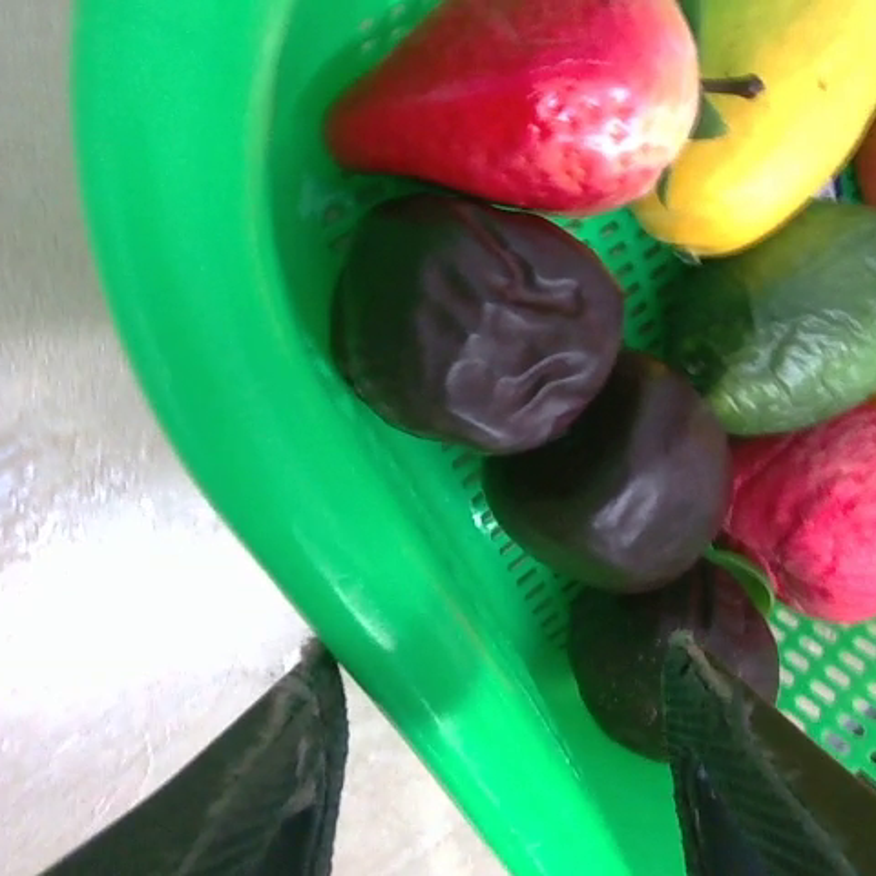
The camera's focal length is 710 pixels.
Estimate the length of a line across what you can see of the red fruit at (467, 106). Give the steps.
Actual span: about 7.1 cm
Endpoints: (333, 106), (698, 106)
Span in the image = 698 - 333 = 365 px
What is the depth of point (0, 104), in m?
0.13
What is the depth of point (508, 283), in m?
0.13
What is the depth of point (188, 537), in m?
0.17
